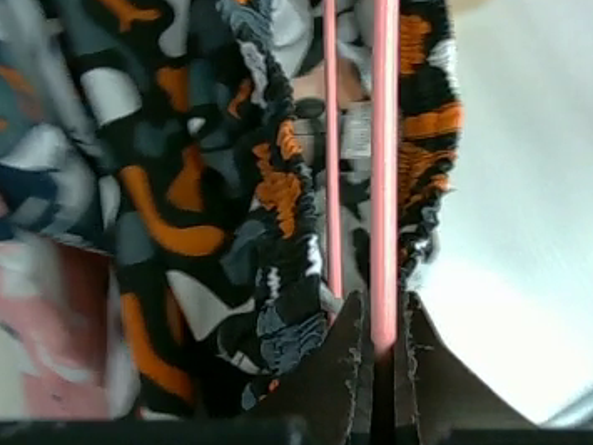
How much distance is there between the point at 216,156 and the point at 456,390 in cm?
12.3

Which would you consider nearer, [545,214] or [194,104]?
[194,104]

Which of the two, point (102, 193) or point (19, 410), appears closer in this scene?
point (102, 193)

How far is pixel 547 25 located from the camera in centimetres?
52.3

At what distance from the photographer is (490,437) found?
0.032m

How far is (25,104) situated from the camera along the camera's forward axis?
0.184 meters

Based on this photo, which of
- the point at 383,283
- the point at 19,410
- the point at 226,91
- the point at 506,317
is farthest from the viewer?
the point at 506,317

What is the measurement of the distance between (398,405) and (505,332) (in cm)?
40.9

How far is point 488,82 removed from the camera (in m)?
0.504

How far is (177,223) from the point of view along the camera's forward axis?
0.197m

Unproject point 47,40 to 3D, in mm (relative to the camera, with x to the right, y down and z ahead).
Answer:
(-68, -51, 191)

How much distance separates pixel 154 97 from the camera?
196 millimetres

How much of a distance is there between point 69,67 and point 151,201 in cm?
4.3

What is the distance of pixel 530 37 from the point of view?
518mm

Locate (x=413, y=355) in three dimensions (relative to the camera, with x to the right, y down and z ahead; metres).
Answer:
(0.018, 0.020, 0.099)

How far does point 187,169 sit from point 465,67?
1.200ft

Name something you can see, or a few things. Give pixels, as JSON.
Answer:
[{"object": "pink hanger", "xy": [388, 69]}]

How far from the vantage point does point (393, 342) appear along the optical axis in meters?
0.106
